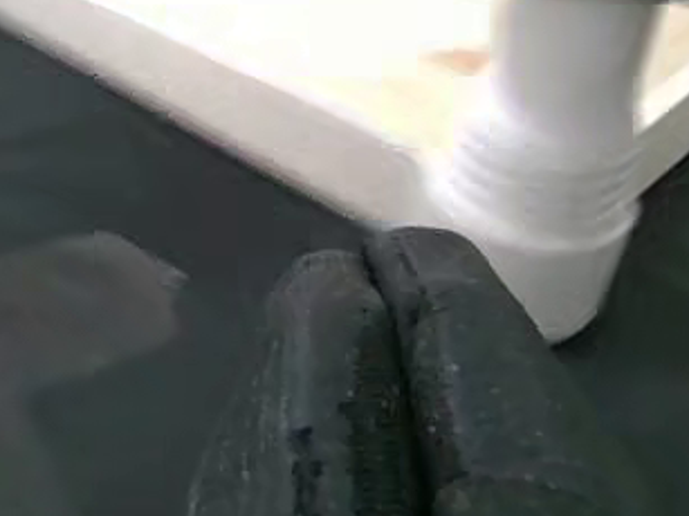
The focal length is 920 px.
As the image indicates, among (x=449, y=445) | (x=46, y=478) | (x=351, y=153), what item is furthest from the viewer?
(x=351, y=153)

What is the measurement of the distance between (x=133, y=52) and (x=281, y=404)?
291mm

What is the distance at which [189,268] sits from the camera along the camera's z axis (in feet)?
0.843

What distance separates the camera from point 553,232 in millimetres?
222

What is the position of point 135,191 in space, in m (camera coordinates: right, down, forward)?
(-0.065, -0.021, 0.285)

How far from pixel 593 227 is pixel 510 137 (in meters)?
0.030

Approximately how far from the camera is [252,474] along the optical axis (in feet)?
0.211

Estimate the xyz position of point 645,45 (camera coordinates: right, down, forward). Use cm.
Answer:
(6.8, -4.8, 20.7)

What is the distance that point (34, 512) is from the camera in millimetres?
191

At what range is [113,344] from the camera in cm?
23.0

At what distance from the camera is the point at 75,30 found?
14.01 inches

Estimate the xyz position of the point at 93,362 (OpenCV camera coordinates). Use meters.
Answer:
(-0.061, 0.025, 0.224)

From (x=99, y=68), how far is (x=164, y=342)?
0.533 feet

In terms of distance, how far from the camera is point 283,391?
2.73 inches

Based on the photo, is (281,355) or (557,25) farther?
(557,25)

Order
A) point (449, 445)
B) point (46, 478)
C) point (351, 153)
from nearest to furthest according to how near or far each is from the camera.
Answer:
point (449, 445) < point (46, 478) < point (351, 153)

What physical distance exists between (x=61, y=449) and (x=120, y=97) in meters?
0.168

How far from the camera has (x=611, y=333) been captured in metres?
0.256

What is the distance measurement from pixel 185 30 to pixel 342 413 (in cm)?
27.4

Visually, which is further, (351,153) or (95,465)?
(351,153)

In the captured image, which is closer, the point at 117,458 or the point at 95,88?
the point at 117,458

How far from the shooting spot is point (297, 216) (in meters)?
0.282

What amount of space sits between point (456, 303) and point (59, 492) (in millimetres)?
142
